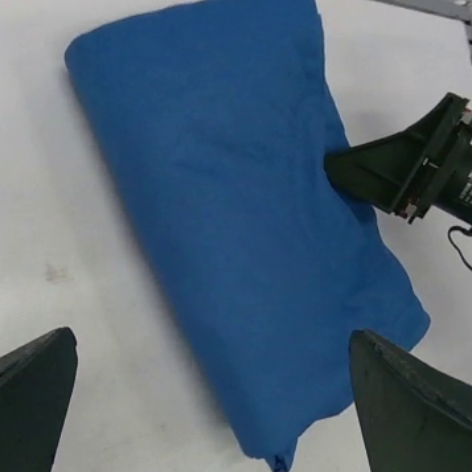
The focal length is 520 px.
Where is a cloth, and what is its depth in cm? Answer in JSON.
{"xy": [205, 99], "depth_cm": 37.0}
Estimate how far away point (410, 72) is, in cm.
62.1
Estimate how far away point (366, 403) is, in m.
0.131
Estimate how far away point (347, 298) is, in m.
0.434
